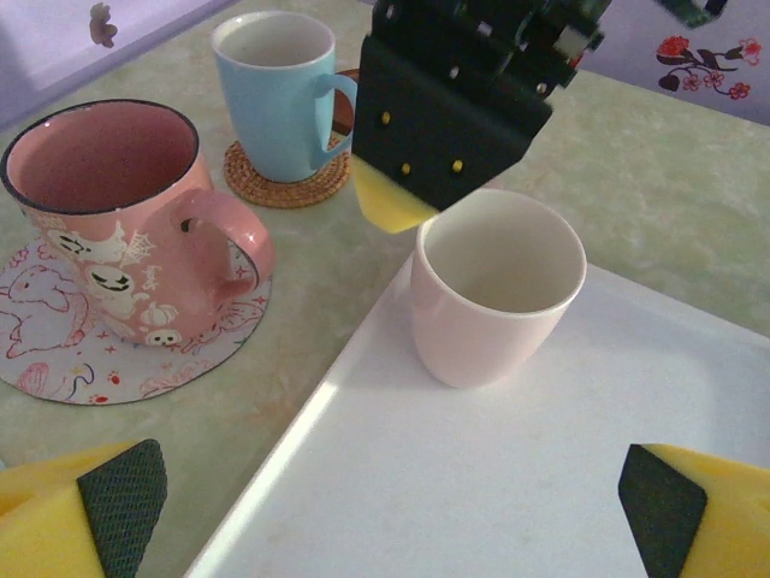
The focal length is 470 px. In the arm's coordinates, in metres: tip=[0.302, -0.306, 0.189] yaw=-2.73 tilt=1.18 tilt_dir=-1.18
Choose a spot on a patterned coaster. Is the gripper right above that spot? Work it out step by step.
Patterned coaster: at (60, 355)
Going straight down, the gripper lands at: (371, 568)
Offset right in the picture ≈ -0.194 m
Offset up in the picture ≈ 0.105 m
Picture right, in the arm's axes = (cos(yaw), sin(yaw)) = (cos(-2.73), sin(-2.73)) = (-0.916, -0.400)
Picture up, in the arm's axes = (-sin(yaw), cos(yaw)) = (0.400, -0.916)
Move = offset right * picture right + offset up * picture up = -0.194 * (-0.916, -0.400) + 0.105 * (0.400, -0.916) = (0.220, -0.019) m
Goal = tip + move = (0.302, -0.306) + (0.220, -0.019) = (0.522, -0.325) m
Distance to move = sqrt(0.220^2 + (-0.019)^2) = 0.221 m
Lined up (within 0.02 m)? 0.221 >= 0.02, so no
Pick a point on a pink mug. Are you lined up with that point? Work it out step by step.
Pink mug: at (108, 175)
Going straight down, the gripper lands at: (371, 568)
Offset right in the picture ≈ -0.157 m
Offset up in the picture ≈ 0.175 m
Picture right, in the arm's axes = (cos(yaw), sin(yaw)) = (cos(-2.73), sin(-2.73)) = (-0.916, -0.400)
Picture up, in the arm's axes = (-sin(yaw), cos(yaw)) = (0.400, -0.916)
Move = offset right * picture right + offset up * picture up = -0.157 * (-0.916, -0.400) + 0.175 * (0.400, -0.916) = (0.214, -0.097) m
Goal = tip + move = (0.302, -0.306) + (0.214, -0.097) = (0.516, -0.403) m
Distance to move = sqrt(0.214^2 + (-0.097)^2) = 0.235 m
Lined up (within 0.02 m)? 0.235 >= 0.02, so no
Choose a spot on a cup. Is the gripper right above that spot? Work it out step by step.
Cup: at (498, 264)
Going straight down, the gripper lands at: (371, 568)
Offset right in the picture ≈ 0.069 m
Offset up in the picture ≈ 0.152 m
Picture right, in the arm's axes = (cos(yaw), sin(yaw)) = (cos(-2.73), sin(-2.73)) = (-0.916, -0.400)
Picture up, in the arm's axes = (-sin(yaw), cos(yaw)) = (0.400, -0.916)
Move = offset right * picture right + offset up * picture up = 0.069 * (-0.916, -0.400) + 0.152 * (0.400, -0.916) = (-0.002, -0.167) m
Goal = tip + move = (0.302, -0.306) + (-0.002, -0.167) = (0.300, -0.473) m
Distance to move = sqrt((-0.002)^2 + (-0.167)^2) = 0.167 m
Lined up (within 0.02 m)? 0.167 >= 0.02, so no
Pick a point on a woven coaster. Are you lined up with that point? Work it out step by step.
Woven coaster: at (247, 183)
Going straight down, the gripper lands at: (371, 568)
Offset right in the picture ≈ -0.113 m
Offset up in the picture ≈ 0.269 m
Picture right, in the arm's axes = (cos(yaw), sin(yaw)) = (cos(-2.73), sin(-2.73)) = (-0.916, -0.400)
Picture up, in the arm's axes = (-sin(yaw), cos(yaw)) = (0.400, -0.916)
Move = offset right * picture right + offset up * picture up = -0.113 * (-0.916, -0.400) + 0.269 * (0.400, -0.916) = (0.211, -0.201) m
Goal = tip + move = (0.302, -0.306) + (0.211, -0.201) = (0.513, -0.507) m
Distance to move = sqrt(0.211^2 + (-0.201)^2) = 0.291 m
Lined up (within 0.02 m)? 0.291 >= 0.02, so no
